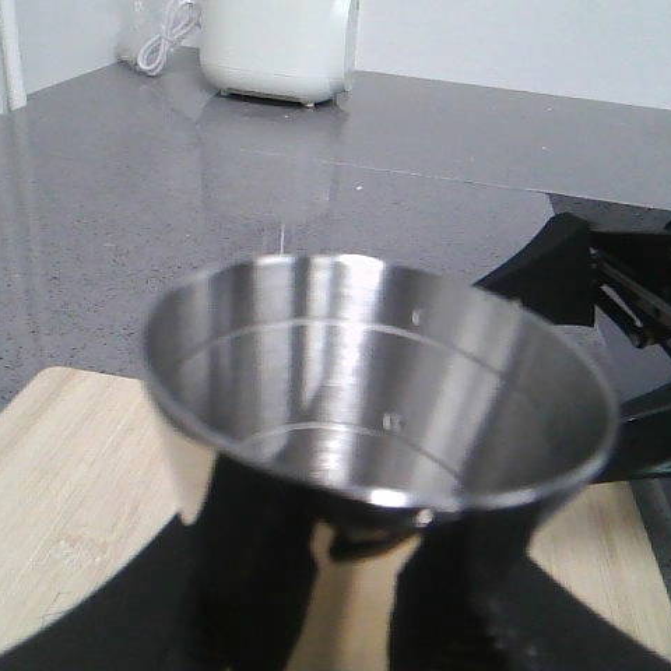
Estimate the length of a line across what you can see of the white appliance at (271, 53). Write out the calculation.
Real size ≈ 20.7 cm
Endpoints: (200, 53), (354, 53)
Size in pixels = 354 − 200 = 154 px
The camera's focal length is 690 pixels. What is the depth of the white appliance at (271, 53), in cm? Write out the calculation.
Distance = focal length × real size / size in pixels = 690 × 20.7 / 154 = 92.7 cm
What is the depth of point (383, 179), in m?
0.709
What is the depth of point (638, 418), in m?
0.219
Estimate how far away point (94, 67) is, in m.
1.007
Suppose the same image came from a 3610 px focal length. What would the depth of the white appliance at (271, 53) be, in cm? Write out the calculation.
Distance = focal length × real size / size in pixels = 3610 × 20.7 / 154 = 485.2 cm
